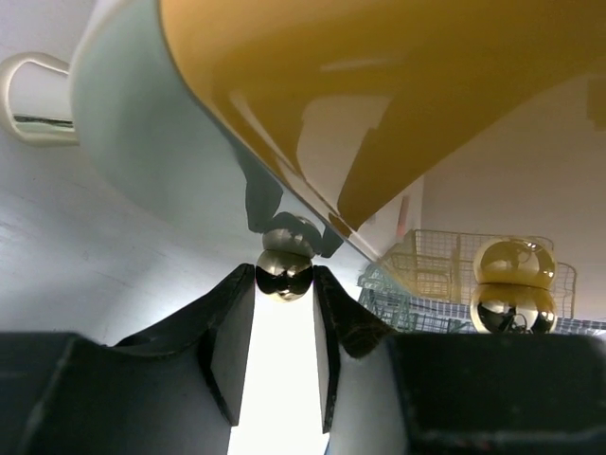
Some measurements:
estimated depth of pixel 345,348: 0.065 metres.
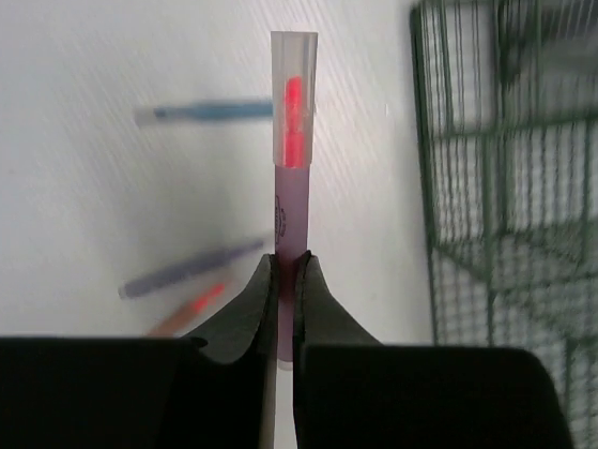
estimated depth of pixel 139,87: 0.276 metres.
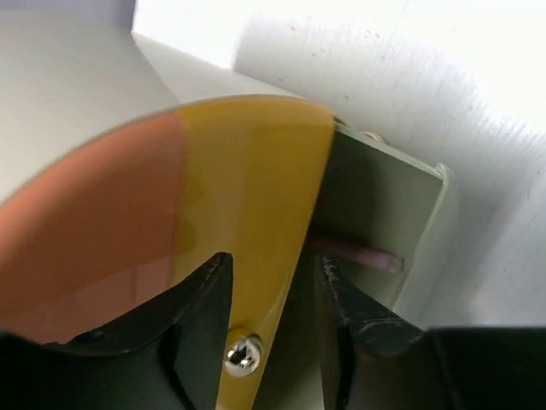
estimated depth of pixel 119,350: 0.063 metres.
